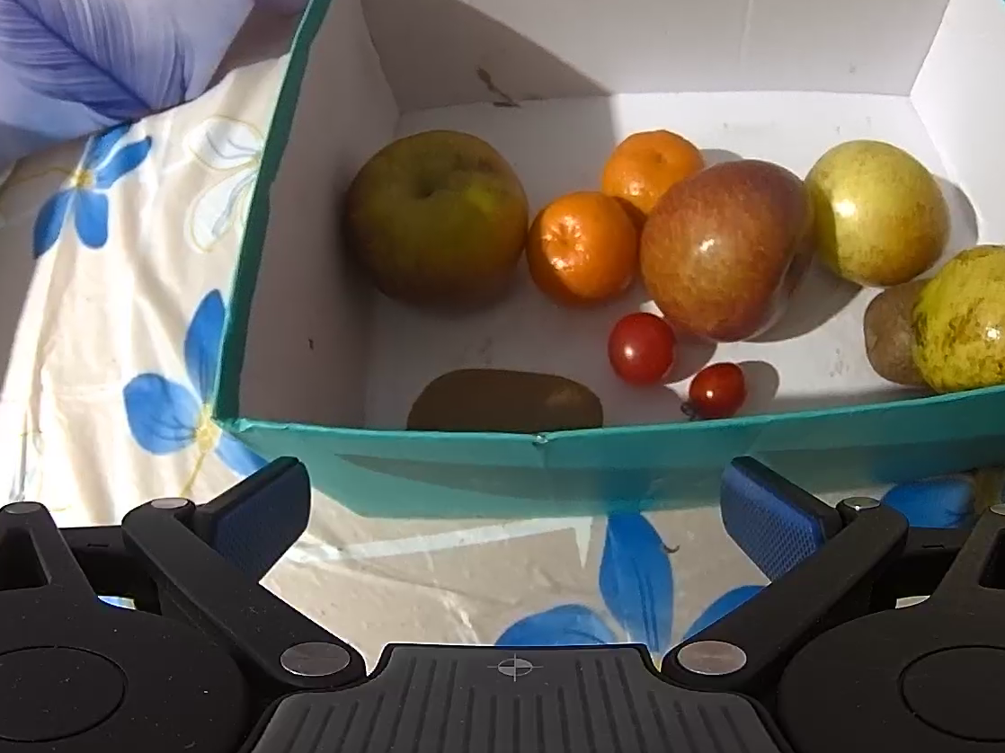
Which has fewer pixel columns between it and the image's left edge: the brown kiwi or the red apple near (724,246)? the brown kiwi
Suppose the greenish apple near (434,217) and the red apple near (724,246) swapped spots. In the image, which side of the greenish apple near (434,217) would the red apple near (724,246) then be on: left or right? left
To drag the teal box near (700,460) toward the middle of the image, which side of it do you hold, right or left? left
